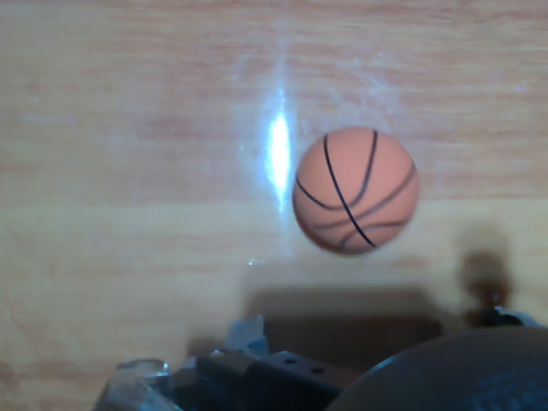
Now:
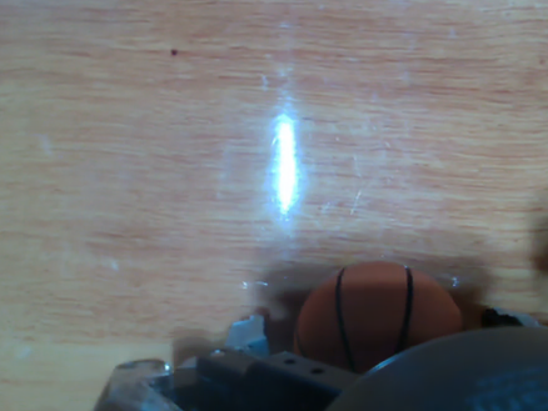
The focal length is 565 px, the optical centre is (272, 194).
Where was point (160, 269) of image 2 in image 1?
[189, 147]
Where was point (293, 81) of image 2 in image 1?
[288, 4]
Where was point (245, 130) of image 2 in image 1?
[253, 42]
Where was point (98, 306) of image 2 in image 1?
[142, 176]
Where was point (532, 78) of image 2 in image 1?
[467, 0]
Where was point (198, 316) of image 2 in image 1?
[219, 182]
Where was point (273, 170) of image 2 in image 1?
[274, 72]
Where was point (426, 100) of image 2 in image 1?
[388, 17]
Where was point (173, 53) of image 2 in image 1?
out of view
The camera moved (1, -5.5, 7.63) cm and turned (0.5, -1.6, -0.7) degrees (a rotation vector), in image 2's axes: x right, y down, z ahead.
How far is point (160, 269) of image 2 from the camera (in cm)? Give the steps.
Match in image 1: (189, 147)
Lens distortion: small
Corrected for the turn = (189, 147) rotated by (-0.5, 1.6, 0.7) degrees = (206, 151)
Shift in y = 151 - 269 = -118 px
Pixels from centre = 151 - 194 = -43 px
Depth = (focal length * move down - pixels from centre * move ahead) / shift = (565 * (-5.5) - (-43) * 7.63) / (-118) = (-3107.5 - (-328.09)) / (-118) = -2779.41 / (-118) = 23.6 cm
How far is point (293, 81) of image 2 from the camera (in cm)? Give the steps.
Match in image 1: (288, 4)
Lens distortion: small
Corrected for the turn = (288, 4) rotated by (-0.5, 1.6, 0.7) degrees = (306, 10)
Shift in y = 10 - 81 = -71 px
Pixels from centre = 10 - 194 = -184 px
Depth = (focal length * move down - pixels from centre * move ahead) / shift = (565 * (-5.5) - (-184) * 7.63) / (-71) = (-3107.5 - (-1403.92)) / (-71) = -1703.58 / (-71) = 24.0 cm
